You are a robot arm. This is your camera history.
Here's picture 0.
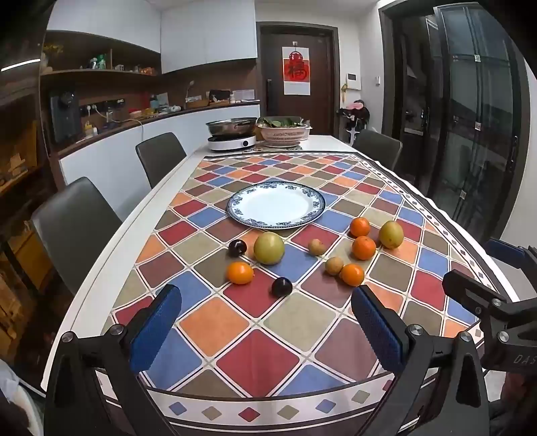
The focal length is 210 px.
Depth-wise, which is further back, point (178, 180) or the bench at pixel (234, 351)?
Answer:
point (178, 180)
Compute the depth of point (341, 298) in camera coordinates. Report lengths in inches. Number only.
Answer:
10.1
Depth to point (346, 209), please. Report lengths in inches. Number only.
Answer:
17.8
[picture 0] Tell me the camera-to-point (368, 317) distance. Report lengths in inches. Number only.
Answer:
3.3
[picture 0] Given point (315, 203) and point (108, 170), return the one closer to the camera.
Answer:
point (315, 203)
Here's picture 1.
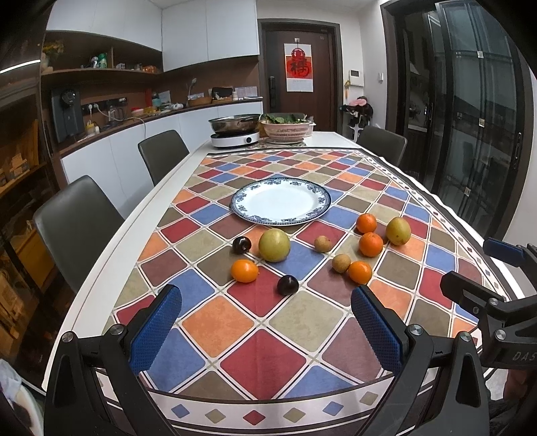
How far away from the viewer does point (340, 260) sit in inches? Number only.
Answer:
10.8
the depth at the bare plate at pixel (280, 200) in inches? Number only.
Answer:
18.3
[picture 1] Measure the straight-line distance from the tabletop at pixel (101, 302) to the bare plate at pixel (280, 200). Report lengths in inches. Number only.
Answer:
16.5
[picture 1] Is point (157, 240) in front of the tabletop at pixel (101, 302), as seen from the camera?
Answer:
Nope
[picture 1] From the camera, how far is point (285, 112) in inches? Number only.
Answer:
89.4
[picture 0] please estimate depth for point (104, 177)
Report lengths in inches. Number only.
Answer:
33.7
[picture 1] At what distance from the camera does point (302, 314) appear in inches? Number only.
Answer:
9.2
